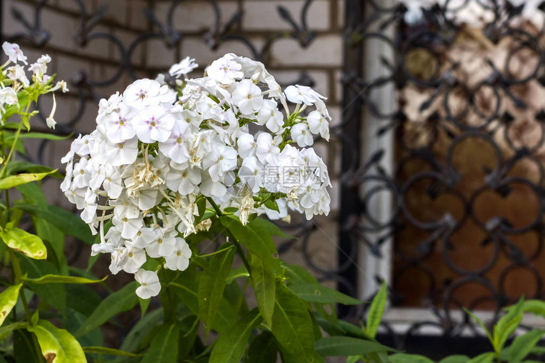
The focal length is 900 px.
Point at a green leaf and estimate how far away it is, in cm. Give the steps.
Position in the image: (258, 261)
Edges: (236, 218), (269, 324)
Apparent size = √((269 − 236)² + (324 − 218)²) = 111 px
Real size ≈ 7.0 cm
Distance = focal length × real size / apparent size = 900 × 7.0 / 111 = 56.8 cm
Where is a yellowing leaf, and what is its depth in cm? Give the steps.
Position in the image: (62, 280)
Edges: (23, 279), (104, 279)
Apparent size = 104 − 23 = 81 px
Real size ≈ 5.5 cm
Distance = focal length × real size / apparent size = 900 × 5.5 / 81 = 61.1 cm
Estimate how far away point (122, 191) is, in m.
0.547
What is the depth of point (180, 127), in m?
0.531
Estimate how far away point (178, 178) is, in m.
0.538
